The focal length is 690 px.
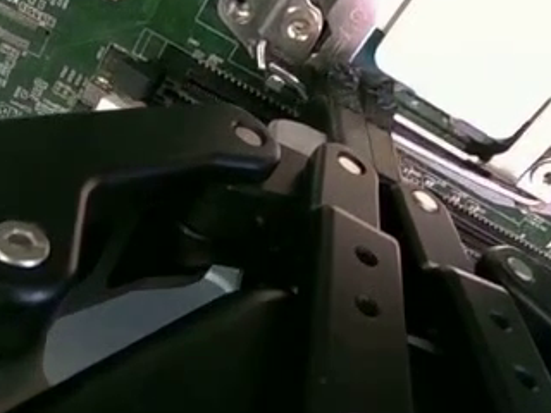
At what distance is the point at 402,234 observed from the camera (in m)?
0.11

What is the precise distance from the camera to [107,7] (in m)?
0.15

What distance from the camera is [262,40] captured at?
14.5 cm

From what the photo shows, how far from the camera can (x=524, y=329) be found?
0.307ft

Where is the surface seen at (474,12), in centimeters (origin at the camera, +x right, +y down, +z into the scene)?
(4.0, -3.9, 13.5)

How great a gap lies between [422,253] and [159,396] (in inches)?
1.99

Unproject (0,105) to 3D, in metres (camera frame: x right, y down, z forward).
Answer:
(-0.066, -0.024, 0.164)

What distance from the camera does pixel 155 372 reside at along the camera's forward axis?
72 mm

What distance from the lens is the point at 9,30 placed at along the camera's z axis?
15.2 cm

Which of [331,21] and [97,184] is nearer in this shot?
[97,184]

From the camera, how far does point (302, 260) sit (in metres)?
0.09

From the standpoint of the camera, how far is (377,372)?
7.4 cm

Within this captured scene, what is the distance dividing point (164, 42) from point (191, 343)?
0.09 meters

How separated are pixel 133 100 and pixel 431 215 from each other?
0.218ft

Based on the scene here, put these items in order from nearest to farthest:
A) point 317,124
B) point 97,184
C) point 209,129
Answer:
point 97,184, point 209,129, point 317,124

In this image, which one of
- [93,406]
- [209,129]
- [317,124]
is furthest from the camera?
[317,124]

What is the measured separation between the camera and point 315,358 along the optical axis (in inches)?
2.83

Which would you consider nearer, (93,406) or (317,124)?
(93,406)

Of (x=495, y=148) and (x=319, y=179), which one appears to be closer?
(x=319, y=179)

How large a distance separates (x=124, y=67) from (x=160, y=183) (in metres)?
0.05

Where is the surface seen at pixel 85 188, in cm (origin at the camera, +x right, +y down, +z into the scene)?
(-2.3, -0.2, 8.5)

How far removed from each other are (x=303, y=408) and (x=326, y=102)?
0.268ft
